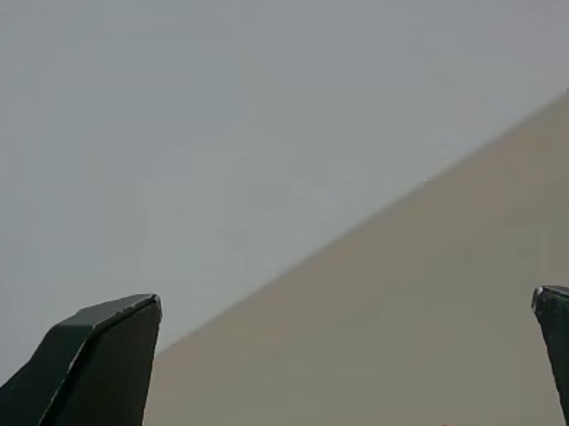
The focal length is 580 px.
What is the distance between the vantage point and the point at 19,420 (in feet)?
0.199

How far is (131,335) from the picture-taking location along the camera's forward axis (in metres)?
0.087

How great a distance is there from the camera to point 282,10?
60.5 cm

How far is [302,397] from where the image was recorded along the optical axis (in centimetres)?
43.8

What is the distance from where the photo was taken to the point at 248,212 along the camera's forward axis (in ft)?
2.284

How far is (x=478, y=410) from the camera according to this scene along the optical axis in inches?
11.85

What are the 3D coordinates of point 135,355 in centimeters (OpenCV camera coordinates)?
(-2.3, 2.3, 8.9)

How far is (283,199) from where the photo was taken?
68.4 cm

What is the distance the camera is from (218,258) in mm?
726

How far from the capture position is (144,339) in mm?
95
